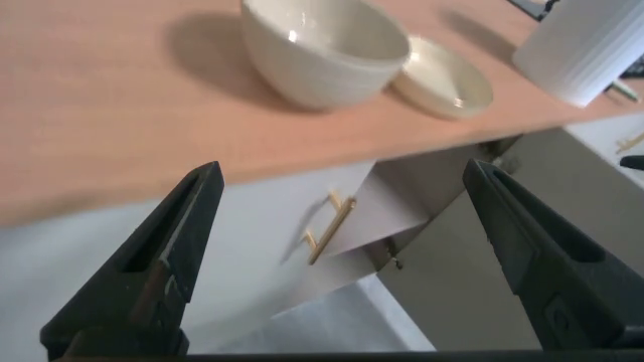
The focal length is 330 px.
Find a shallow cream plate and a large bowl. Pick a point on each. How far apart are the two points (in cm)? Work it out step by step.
Shallow cream plate: pixel (430, 71), depth ≈ 42.5 cm
Large bowl: pixel (320, 69), depth ≈ 23.6 cm
Gap across the image ≈ 15.5 cm
Depth gap = 42.5 - 23.6 = 18.9 cm
Distance = √(gap across the image² + depth gap²) = √(15.5² + 18.9²) = 24.4 cm
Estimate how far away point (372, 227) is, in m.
0.698
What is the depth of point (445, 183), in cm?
73.4
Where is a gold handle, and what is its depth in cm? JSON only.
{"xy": [345, 206], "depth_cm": 36.7}
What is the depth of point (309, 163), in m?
0.232
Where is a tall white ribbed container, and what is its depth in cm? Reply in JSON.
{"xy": [585, 44], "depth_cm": 49.5}
